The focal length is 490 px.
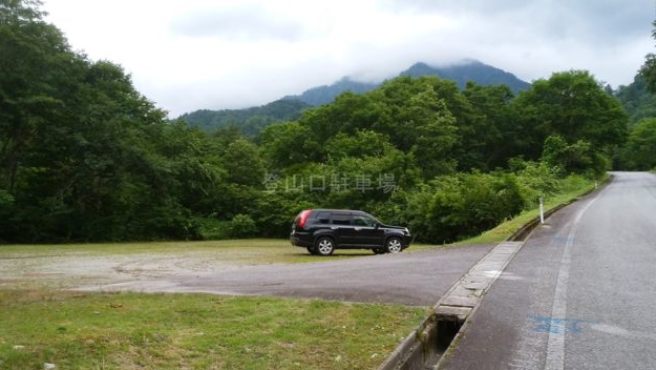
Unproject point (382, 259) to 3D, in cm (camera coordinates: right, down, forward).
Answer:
(152, 206, 1376)

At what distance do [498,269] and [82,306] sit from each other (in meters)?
7.96

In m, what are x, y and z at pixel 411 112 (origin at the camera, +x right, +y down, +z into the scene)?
(7.79, -6.67, 45.75)

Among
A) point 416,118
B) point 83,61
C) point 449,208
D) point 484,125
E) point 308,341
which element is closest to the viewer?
point 308,341

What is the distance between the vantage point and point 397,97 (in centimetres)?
5322

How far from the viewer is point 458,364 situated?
202 inches

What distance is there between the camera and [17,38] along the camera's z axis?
26106 mm

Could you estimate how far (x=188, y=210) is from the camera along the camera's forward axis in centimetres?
3807

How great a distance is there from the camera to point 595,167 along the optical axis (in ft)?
180

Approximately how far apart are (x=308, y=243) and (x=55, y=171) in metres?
20.9

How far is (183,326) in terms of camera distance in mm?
6305

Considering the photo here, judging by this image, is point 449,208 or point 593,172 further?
point 593,172

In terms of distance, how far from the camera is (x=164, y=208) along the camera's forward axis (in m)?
35.2

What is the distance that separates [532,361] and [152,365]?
3.89 meters

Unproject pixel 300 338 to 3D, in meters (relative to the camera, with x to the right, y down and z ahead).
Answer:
(-0.33, 1.83, 5.88)

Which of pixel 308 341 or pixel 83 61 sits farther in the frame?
pixel 83 61

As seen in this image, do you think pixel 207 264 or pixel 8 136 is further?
pixel 8 136

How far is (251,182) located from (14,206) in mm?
19526

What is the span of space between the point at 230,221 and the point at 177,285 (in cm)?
2944

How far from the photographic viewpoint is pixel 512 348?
5.58 metres

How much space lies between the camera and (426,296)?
8.18 meters

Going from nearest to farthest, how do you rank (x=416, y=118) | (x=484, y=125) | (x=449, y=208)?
(x=449, y=208), (x=416, y=118), (x=484, y=125)

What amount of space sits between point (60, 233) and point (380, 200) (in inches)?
836
